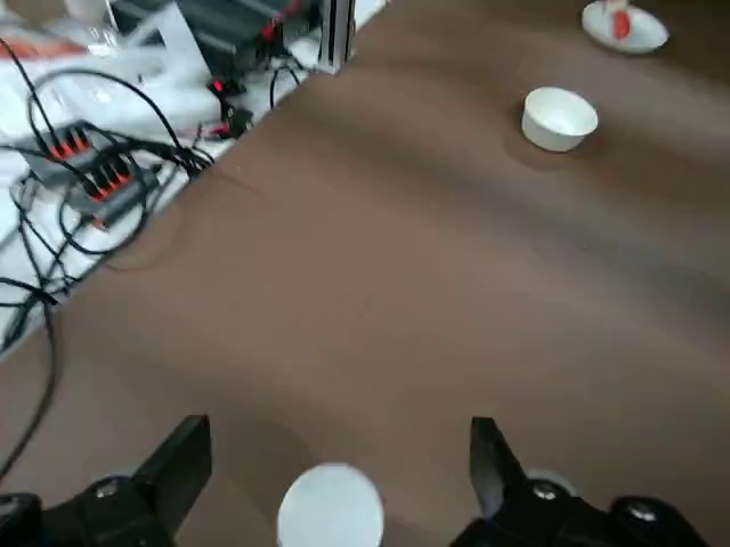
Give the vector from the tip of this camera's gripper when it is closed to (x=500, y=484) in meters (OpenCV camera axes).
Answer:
(0.040, -0.001, -0.050)

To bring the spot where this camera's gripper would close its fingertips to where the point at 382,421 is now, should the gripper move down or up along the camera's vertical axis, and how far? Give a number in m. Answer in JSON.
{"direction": "down", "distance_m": 0.095}

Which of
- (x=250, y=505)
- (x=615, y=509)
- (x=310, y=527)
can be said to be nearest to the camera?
(x=615, y=509)

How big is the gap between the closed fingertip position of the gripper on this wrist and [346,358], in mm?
335

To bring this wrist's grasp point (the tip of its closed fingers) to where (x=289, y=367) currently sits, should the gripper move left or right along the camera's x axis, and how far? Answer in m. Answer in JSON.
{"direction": "left", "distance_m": 0.076}

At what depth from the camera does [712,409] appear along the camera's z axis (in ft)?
1.649

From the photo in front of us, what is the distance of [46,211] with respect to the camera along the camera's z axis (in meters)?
0.550

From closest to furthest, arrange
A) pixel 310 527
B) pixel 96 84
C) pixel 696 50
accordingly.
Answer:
pixel 310 527 < pixel 96 84 < pixel 696 50

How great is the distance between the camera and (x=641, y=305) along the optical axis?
0.573m

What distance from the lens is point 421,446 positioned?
0.447 m

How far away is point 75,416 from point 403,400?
0.324 m

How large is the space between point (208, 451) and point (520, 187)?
62.9 centimetres

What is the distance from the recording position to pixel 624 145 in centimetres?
75.3

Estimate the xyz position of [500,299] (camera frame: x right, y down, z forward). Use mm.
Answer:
(167, 24, 554)

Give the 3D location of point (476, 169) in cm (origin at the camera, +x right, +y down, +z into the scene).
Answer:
(16.8, -17.0, 68.0)

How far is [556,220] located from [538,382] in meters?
0.259

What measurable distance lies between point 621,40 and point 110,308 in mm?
1081

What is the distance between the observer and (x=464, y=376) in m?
0.493

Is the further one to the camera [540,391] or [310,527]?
[540,391]

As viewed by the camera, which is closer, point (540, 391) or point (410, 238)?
point (540, 391)

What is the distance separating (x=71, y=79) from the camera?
1.874 feet

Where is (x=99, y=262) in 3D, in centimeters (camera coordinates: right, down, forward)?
(-31.7, -2.0, 52.1)

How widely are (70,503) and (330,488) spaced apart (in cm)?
18.3

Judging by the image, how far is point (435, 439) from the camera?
45.2cm

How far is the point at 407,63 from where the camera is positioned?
0.818 metres

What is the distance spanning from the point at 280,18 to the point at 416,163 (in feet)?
1.180

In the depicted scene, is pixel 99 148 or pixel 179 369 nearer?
pixel 179 369
